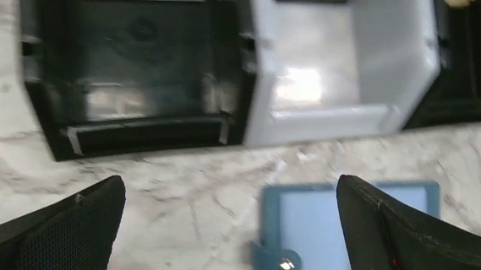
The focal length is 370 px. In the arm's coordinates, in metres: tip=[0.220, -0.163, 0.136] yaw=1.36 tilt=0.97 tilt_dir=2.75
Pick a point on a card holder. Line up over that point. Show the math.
Card holder: pixel (286, 260)
Spot straight below the gripper: (194, 174)
Gap right in the picture ≈ 0.059 m
Gap up in the picture ≈ -0.059 m
Picture right, in the arm's axes = (cos(yaw), sin(yaw)) = (cos(1.36), sin(1.36)) = (0.209, 0.978)
Picture up, in the arm's axes = (-sin(yaw), cos(yaw)) = (-0.978, 0.209)
Move = gap right × picture right + gap up × picture up = 0.059 × (0.209, 0.978) + (-0.059) × (-0.978, 0.209) = (0.070, 0.045) m
New position = tip + move = (0.220, -0.163) + (0.070, 0.045) = (0.290, -0.118) m
Distance to move = √(0.070² + 0.045²) = 0.083 m
Already lined up (within 0.02 m)? 0.083 ≥ 0.02, so no
